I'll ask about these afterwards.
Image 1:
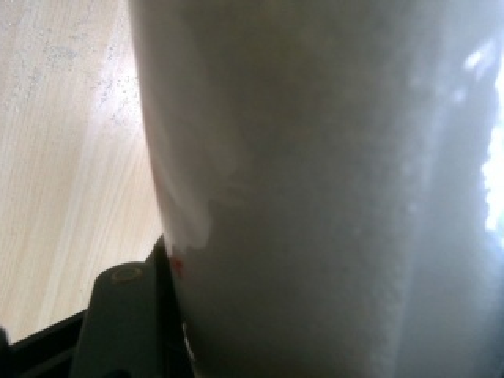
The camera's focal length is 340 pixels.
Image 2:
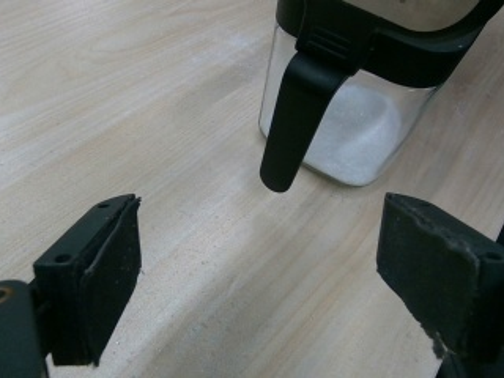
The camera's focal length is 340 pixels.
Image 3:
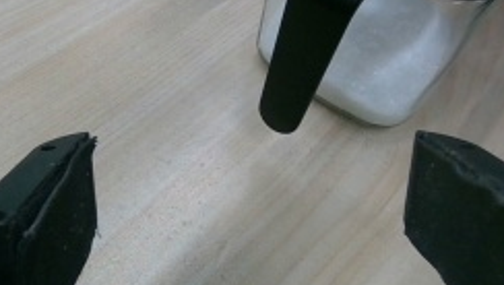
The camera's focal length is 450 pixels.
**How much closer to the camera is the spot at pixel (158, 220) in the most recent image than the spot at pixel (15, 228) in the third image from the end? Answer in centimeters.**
4

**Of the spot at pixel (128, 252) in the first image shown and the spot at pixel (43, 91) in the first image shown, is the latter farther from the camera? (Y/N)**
N

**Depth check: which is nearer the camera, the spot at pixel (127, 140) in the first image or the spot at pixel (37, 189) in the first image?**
spot at pixel (37, 189) in the first image

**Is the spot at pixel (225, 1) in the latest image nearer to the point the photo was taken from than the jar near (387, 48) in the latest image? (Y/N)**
N

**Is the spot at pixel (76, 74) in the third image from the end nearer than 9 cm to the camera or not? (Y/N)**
N

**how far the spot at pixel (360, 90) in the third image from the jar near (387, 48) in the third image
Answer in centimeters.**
2

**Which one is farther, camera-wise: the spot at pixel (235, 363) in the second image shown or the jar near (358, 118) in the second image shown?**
jar near (358, 118) in the second image shown

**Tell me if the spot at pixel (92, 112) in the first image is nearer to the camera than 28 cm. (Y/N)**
Y

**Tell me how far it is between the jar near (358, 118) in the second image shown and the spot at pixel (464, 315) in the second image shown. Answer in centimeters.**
10

